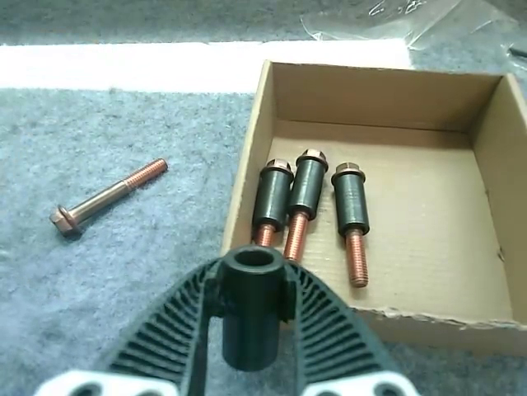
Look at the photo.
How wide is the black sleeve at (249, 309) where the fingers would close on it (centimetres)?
2.1 centimetres
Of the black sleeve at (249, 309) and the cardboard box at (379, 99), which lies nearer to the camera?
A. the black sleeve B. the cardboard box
A. the black sleeve
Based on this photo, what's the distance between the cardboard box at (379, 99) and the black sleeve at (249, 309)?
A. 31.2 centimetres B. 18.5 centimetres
B. 18.5 centimetres
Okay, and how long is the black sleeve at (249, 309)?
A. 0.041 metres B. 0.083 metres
A. 0.041 metres
